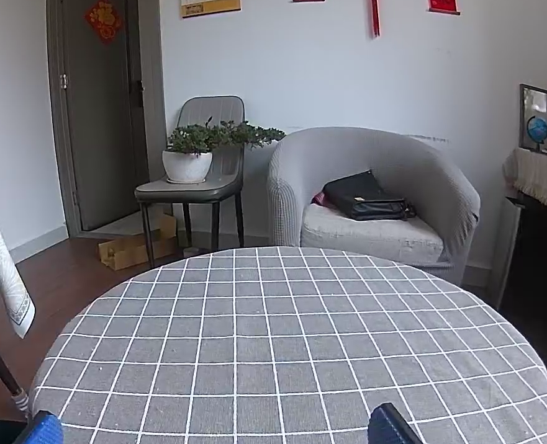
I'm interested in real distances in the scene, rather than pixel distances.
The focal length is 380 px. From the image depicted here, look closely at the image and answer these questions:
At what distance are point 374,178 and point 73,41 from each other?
2122 millimetres

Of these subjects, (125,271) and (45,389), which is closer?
(45,389)

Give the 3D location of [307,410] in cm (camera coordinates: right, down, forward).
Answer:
(2.7, 13.1, 24.5)

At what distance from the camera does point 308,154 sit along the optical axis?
4.980ft

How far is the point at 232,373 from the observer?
0.283 m

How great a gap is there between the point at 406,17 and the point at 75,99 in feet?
6.790

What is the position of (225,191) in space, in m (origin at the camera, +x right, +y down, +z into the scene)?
(-0.192, -0.126, 1.535)

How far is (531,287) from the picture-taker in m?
1.338

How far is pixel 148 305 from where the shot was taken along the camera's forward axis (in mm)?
387

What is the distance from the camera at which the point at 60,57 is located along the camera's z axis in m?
2.084

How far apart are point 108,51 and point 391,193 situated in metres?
2.252

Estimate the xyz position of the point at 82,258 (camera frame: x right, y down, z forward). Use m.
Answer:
(-1.068, 0.180, 1.957)

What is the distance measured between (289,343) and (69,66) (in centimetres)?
258.3

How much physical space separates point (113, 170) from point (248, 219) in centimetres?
136.1

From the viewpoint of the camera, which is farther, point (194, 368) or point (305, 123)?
point (305, 123)

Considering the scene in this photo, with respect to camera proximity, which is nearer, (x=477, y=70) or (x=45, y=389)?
(x=45, y=389)

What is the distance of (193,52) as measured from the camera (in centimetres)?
179.9

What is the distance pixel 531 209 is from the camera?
1.291 metres

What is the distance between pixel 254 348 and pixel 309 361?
0.051 m

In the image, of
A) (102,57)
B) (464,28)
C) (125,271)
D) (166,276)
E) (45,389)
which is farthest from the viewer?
(102,57)

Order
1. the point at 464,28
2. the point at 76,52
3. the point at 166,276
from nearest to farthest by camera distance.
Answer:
the point at 166,276, the point at 464,28, the point at 76,52

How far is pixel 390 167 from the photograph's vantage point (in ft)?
5.061

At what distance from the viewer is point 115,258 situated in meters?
1.759
